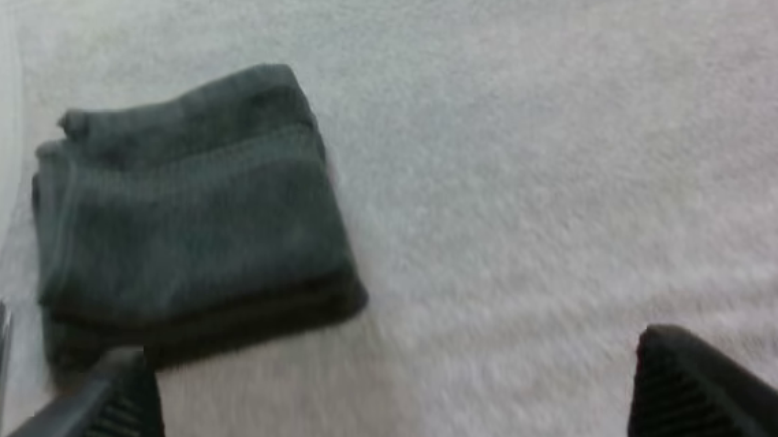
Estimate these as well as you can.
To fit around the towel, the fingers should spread 144 millimetres.
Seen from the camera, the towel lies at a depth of 420 millimetres.
